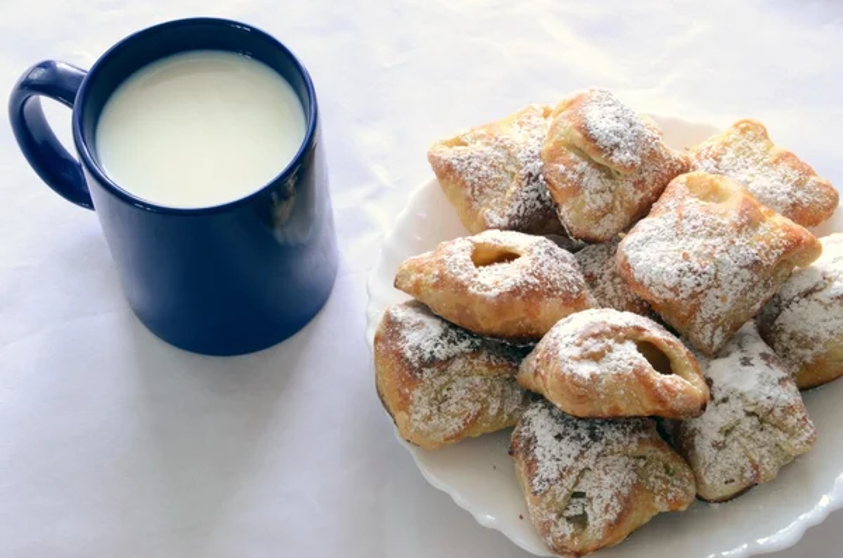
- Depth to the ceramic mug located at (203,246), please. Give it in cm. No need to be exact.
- 54 centimeters.
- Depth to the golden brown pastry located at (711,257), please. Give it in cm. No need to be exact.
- 53 centimeters.
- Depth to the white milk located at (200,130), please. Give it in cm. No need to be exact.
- 55 centimeters.
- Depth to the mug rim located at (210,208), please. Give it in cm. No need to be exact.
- 52 centimeters.
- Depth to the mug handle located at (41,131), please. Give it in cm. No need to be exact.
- 58 centimeters.
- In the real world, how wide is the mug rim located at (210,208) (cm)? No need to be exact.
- 8 centimeters.
